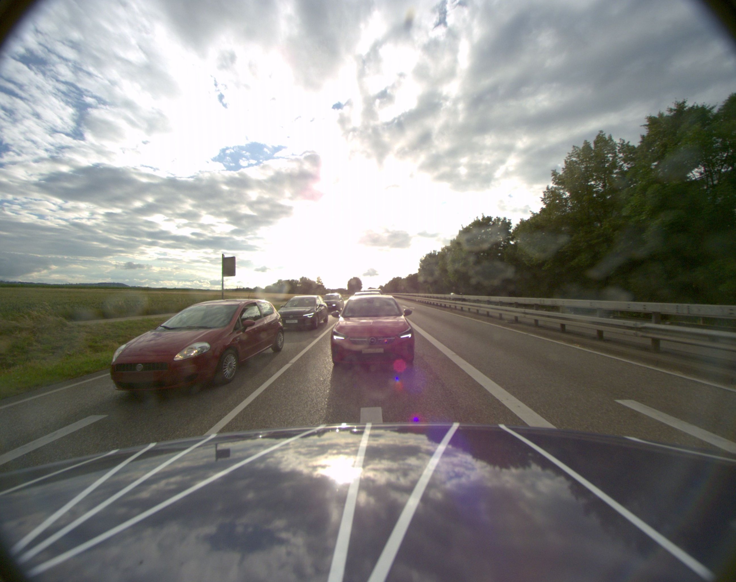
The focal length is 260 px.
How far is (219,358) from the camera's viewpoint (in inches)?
169

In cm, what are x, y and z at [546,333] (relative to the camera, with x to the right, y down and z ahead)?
(602, 135, 878)

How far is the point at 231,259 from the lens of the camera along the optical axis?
1316 centimetres

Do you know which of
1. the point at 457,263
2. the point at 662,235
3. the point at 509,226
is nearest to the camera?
the point at 662,235

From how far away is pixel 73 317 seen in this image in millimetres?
12447

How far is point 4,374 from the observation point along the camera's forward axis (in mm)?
6457

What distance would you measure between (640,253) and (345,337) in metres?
22.0

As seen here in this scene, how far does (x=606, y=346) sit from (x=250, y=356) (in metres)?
8.72

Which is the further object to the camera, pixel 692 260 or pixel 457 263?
pixel 457 263

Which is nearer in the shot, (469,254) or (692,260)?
(692,260)

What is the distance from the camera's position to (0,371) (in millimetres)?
6469

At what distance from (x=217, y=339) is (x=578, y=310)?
902 cm

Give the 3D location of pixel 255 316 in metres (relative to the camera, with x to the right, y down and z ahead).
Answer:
(-2.76, 0.55, 6.29)

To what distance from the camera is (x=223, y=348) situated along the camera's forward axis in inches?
177

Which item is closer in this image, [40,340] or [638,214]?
[40,340]

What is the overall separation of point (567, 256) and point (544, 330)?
1794cm

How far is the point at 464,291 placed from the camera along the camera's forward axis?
167 feet

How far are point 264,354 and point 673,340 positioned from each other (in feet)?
27.4

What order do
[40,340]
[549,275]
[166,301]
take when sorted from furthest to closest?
[549,275] > [166,301] > [40,340]

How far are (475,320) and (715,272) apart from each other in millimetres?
11197

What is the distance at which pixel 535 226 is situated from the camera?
21.7 metres

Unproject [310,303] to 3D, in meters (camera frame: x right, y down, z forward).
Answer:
(-2.84, 0.48, 12.47)

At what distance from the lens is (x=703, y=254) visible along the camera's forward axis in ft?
45.0
